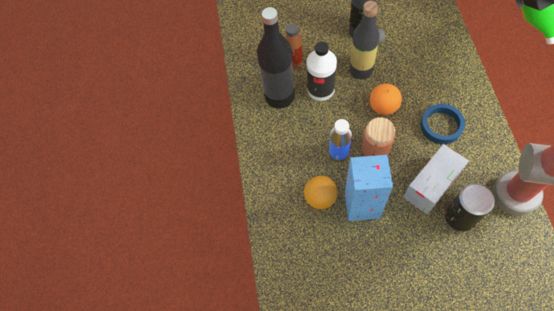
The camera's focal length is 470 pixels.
Query: Looking at this photo, what's the depth of point <493, 170>?
Result: The camera is 42.2 inches from point <493, 170>.
Query: Looking at this photo, what's the depth of the can located at <469, 207>?
Result: The camera is 36.0 inches from the can located at <469, 207>.
Query: Looking at this photo, what's the depth of the jar located at <378, 137>?
Result: The camera is 40.2 inches from the jar located at <378, 137>.
Query: Looking at this photo, what's the depth of the bottle located at <340, 141>?
Result: The camera is 40.0 inches from the bottle located at <340, 141>.
Query: Looking at this photo, what's the depth of point <24, 85>?
Result: The camera is 85.0 inches from point <24, 85>.
Query: Looking at this photo, what's the depth of point <184, 58>?
Result: The camera is 85.0 inches from point <184, 58>.
Query: Please report the distance between the lens and point <297, 35>.
Result: Roughly 44.7 inches from the viewpoint.
Query: Point <427, 309> is how far from the camera?
Result: 37.6 inches from the camera.
